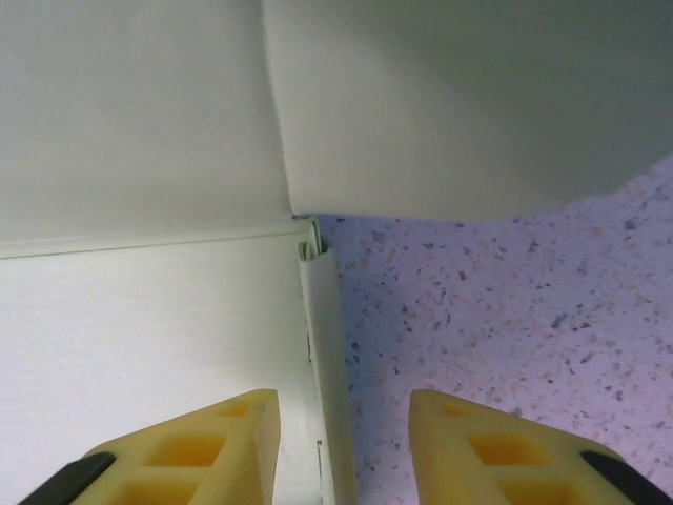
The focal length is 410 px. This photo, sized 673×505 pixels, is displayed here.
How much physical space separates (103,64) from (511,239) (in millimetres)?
122

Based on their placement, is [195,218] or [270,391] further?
[195,218]

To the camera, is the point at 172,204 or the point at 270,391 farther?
the point at 172,204

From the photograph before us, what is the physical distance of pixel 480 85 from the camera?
0.115m

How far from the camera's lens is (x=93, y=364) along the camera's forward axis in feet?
0.375

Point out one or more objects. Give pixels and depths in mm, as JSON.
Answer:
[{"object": "paper box", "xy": [159, 317], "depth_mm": 114}]

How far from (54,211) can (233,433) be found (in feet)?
0.264

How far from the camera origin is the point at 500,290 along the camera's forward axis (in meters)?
0.123

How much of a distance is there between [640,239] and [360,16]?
0.107 meters

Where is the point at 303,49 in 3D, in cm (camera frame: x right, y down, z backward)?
(-0.9, -5.5, -10.9)

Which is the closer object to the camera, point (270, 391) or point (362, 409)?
point (270, 391)

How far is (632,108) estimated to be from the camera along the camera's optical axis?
4.69 inches

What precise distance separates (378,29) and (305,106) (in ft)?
0.093

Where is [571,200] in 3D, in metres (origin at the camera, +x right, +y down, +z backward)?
(0.069, -0.017, -0.122)

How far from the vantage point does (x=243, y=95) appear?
0.109 m

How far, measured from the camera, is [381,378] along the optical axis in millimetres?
123

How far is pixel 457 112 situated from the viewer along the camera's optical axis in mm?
115

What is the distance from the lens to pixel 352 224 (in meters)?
0.116
